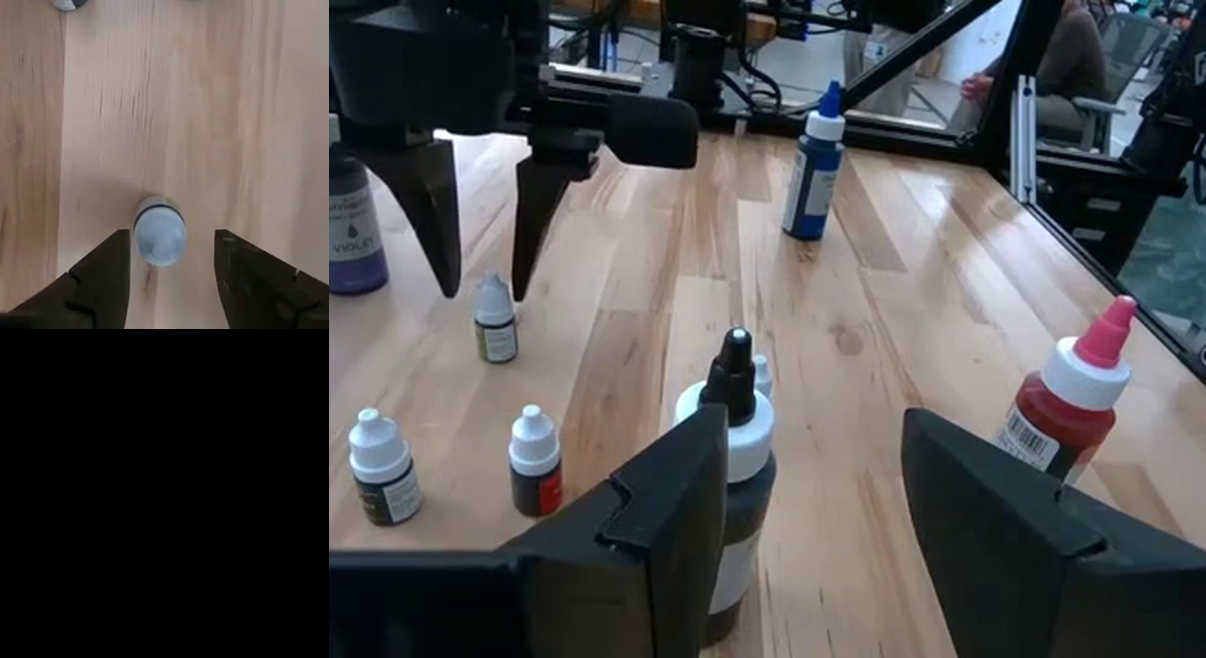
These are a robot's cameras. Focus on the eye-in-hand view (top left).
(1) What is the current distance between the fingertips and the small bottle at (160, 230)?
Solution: 0.009 m
